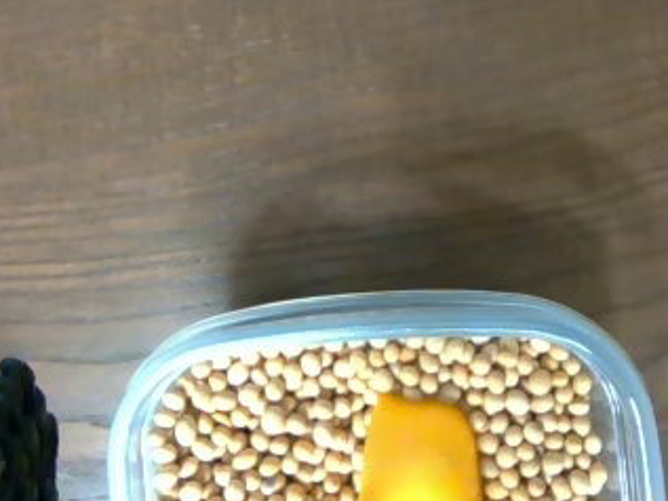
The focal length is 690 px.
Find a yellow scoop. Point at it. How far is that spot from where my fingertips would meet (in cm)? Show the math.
Where the fingertips would meet: at (365, 413), depth: about 9.5 cm
Yellow scoop: at (422, 478), depth: about 19.0 cm
Ahead = object depth - fingertip depth = 19.0 - 9.5 = 9.5 cm
Right of the fingertips: about 1.6 cm
Down from the fingertips: about 5.3 cm
Straight-line distance = sqrt(ahead^2 + right^2 + down^2) = sqrt(9.5^2 + 1.6^2 + 5.3^2) = 11.0 cm
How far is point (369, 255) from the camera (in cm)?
26.8
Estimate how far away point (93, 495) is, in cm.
27.8
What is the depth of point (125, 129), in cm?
27.2
